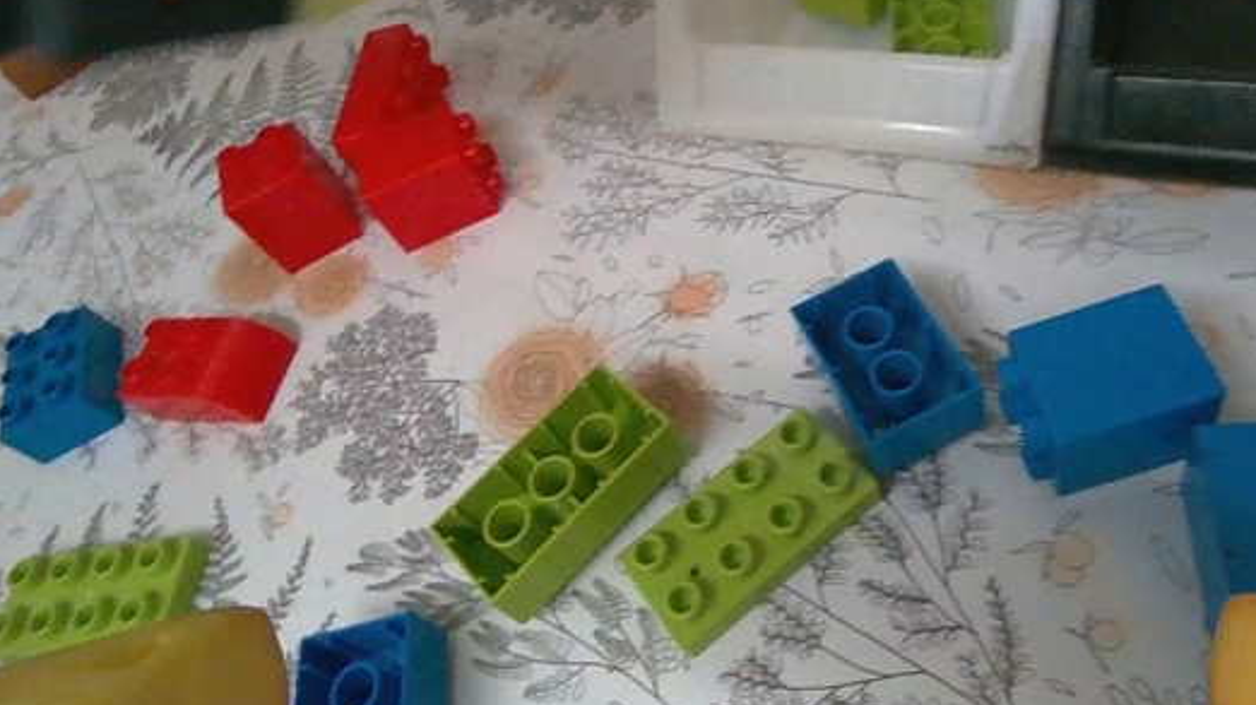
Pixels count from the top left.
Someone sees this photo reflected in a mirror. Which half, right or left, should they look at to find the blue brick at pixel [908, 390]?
Left
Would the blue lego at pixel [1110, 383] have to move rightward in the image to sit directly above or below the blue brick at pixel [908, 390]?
No
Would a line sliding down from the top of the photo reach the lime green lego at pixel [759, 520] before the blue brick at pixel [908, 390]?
No
